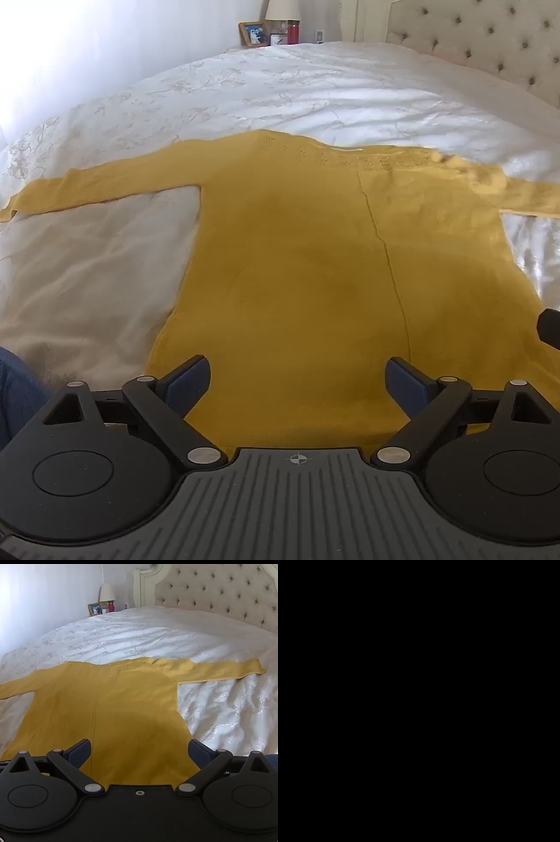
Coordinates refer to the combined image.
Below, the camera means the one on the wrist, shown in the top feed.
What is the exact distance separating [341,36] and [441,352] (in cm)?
178.5

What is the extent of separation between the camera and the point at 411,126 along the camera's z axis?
1.873 feet

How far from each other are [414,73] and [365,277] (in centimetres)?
94.6

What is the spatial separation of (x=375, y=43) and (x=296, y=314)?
136.8 centimetres

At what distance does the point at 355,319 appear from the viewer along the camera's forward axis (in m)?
0.281

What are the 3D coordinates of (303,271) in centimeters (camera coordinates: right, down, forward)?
(2.3, -0.8, 31.5)

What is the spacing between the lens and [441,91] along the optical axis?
2.376 feet

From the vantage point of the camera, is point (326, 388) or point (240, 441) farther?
point (326, 388)

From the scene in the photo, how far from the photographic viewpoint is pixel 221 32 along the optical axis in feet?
4.644

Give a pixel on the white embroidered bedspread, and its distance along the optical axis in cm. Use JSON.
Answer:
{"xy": [86, 276], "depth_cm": 31.4}

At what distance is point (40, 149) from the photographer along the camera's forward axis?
0.504m

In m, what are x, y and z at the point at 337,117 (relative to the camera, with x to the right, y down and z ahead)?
(0.106, -0.316, 0.562)

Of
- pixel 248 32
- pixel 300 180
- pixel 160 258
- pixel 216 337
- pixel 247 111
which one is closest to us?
pixel 216 337

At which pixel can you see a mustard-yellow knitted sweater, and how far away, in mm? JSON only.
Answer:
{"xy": [323, 267], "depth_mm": 319}

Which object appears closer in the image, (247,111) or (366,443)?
(366,443)

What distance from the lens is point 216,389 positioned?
238 mm

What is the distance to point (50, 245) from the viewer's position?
13.55 inches

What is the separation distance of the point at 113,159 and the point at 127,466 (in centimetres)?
55.2

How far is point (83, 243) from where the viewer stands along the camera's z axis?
0.347 metres
